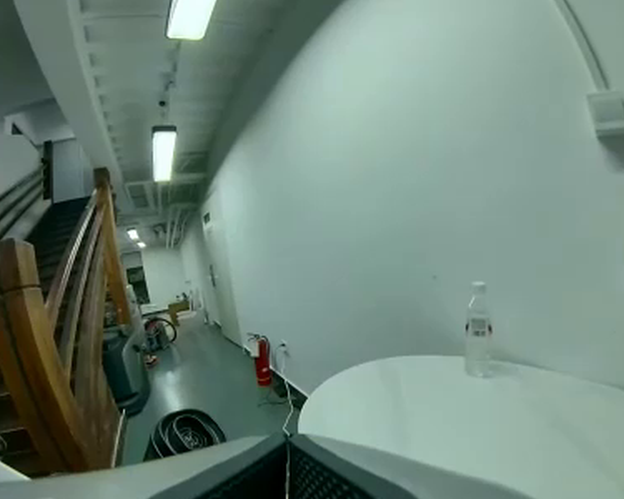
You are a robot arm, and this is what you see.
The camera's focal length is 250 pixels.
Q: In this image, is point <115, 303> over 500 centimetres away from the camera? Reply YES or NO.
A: NO
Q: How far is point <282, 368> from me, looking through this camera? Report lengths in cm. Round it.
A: Roughly 181 centimetres.
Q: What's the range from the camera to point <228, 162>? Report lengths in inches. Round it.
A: That's 92 inches.
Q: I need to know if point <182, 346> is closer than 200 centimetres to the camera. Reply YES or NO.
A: NO
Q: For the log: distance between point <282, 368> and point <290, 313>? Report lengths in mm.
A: Straight line: 569 millimetres.
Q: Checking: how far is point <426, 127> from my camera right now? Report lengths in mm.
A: The depth is 737 millimetres.
